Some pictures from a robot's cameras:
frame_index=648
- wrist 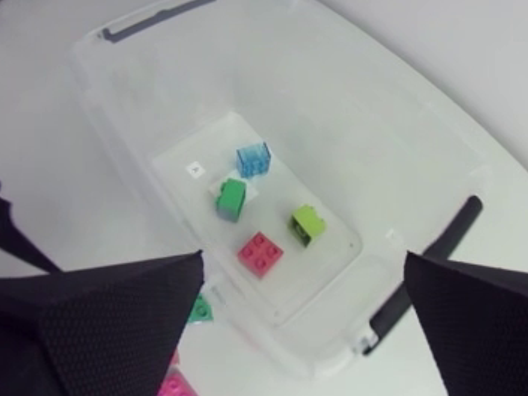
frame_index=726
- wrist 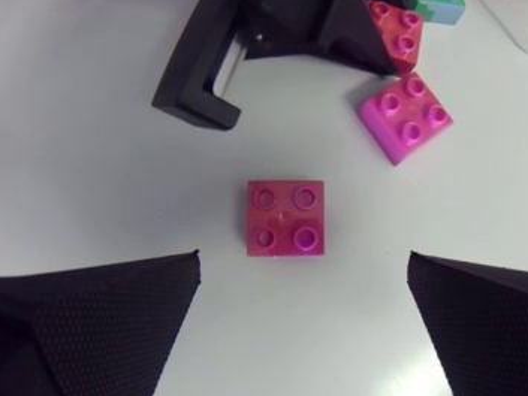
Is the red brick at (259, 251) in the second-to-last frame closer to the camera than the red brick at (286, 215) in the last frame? nope
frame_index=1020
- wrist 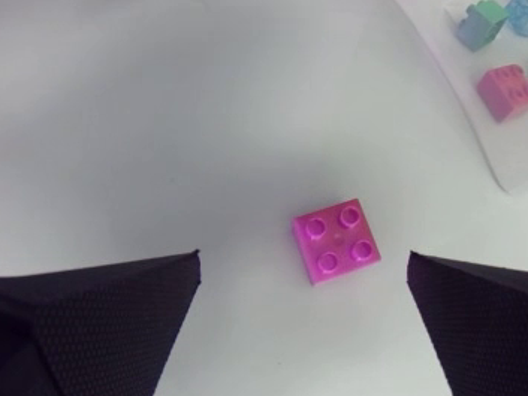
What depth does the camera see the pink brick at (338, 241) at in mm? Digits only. 148
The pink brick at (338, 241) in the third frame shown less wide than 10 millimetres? nope
